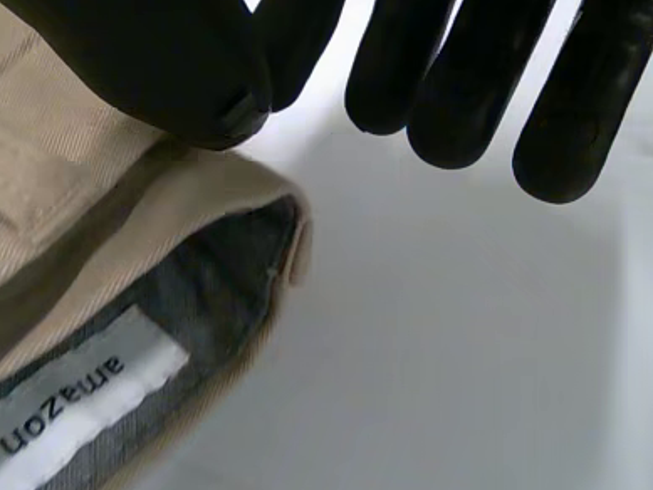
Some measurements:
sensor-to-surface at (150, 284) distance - 14 centimetres
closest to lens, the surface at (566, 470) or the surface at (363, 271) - the surface at (566, 470)
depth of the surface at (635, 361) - 15 centimetres
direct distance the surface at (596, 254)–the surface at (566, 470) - 7 centimetres
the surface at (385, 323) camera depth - 15 centimetres
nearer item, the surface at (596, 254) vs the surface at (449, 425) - the surface at (449, 425)
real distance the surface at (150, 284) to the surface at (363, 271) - 5 centimetres
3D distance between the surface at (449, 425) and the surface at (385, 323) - 3 centimetres
